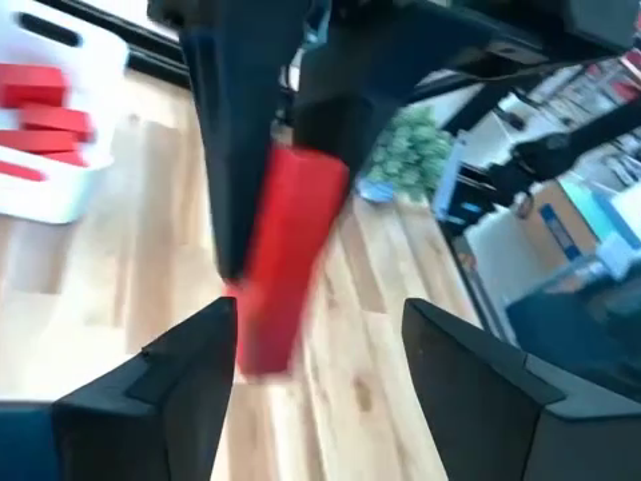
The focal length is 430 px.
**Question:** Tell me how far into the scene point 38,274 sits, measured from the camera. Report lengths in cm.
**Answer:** Estimated at 33 cm.

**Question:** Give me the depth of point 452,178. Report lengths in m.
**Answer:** Around 0.77 m.

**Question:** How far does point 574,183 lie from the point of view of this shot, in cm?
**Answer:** About 346 cm from the camera.

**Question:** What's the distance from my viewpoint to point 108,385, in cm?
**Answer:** Around 6 cm.

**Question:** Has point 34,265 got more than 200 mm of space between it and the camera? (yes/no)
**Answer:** yes

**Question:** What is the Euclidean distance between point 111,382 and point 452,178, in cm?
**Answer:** It's about 76 cm.

